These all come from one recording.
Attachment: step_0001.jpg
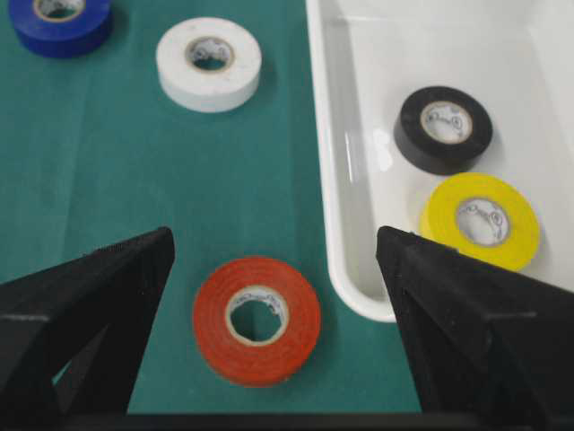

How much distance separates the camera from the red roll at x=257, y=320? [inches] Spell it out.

fourteen inches

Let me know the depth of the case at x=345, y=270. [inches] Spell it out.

thirteen inches

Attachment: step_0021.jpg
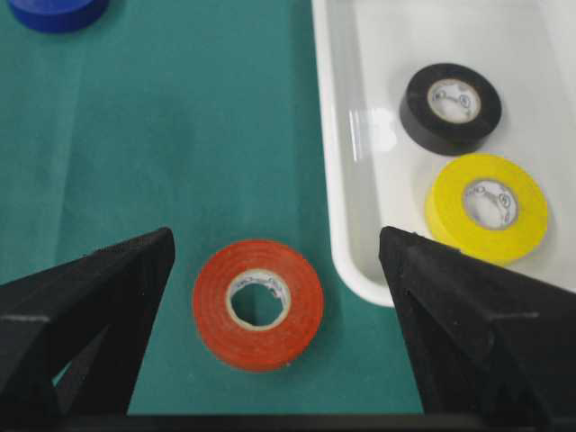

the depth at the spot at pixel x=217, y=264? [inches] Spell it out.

thirteen inches

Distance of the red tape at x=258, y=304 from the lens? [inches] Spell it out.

thirteen inches

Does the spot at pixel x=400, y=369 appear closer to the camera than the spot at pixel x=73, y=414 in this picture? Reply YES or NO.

NO

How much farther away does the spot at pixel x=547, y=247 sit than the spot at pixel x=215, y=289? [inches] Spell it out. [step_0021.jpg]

two inches

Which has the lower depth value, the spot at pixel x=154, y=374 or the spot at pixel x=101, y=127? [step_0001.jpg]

the spot at pixel x=154, y=374

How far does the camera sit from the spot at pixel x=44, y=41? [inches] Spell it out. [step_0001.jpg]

sixteen inches

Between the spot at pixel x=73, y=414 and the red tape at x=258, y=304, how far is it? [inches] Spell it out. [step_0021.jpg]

nine inches

